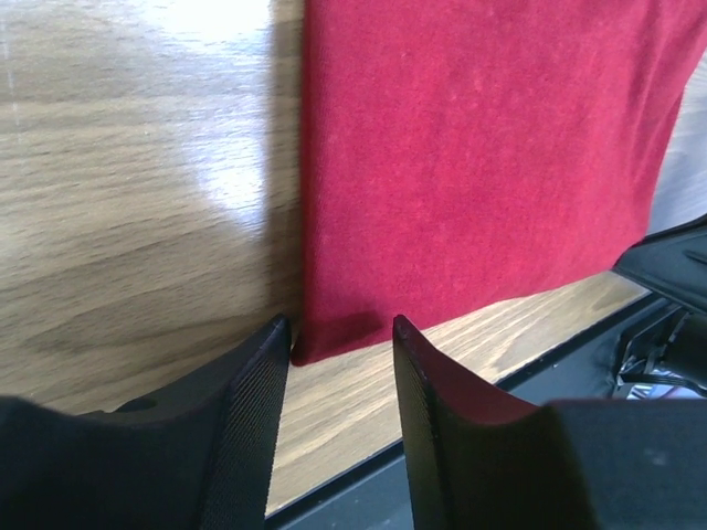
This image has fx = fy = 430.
Q1. Estimate the real-world distance between point (x=56, y=80) and point (x=159, y=367). Give it in centimetres. Answer in a sentence.
A1. Going straight from point (x=56, y=80) to point (x=159, y=367) covers 8.0 cm.

Q2. Tell me the distance from the viewpoint to point (x=276, y=155). Give it in centimetres. Answer in a sentence.
A2. Along the camera's viewing axis, point (x=276, y=155) is 12.8 cm out.

Q3. From the camera's point of view, which is nearer: point (x=159, y=367) or point (x=56, y=80)? Answer in a sentence.
A3. Measured from the camera, the closer of point (x=159, y=367) and point (x=56, y=80) is point (x=56, y=80).

Q4. Say which is more distant from the camera: point (x=278, y=325) or point (x=250, y=453). Answer in a sentence.
A4. In terms of distance to the camera, between point (x=278, y=325) and point (x=250, y=453) the larger belongs to point (x=278, y=325).

Q5. Quick check: how far is point (x=597, y=507) from point (x=278, y=325) in centimetres? Answer in a sentence.
A5. The real-world distance between point (x=597, y=507) and point (x=278, y=325) is approximately 11.1 cm.

Q6. Tell me how far into the scene point (x=408, y=172) sits, measured from the camera. Give it in centimetres. Answer in a sentence.
A6. Point (x=408, y=172) lies at roughly 15.1 cm from the camera.

Q7. Depth to point (x=597, y=507), please. Give it in centimetres. Answer in a sentence.
A7. Looking through the camera, point (x=597, y=507) is about 2.9 cm away.

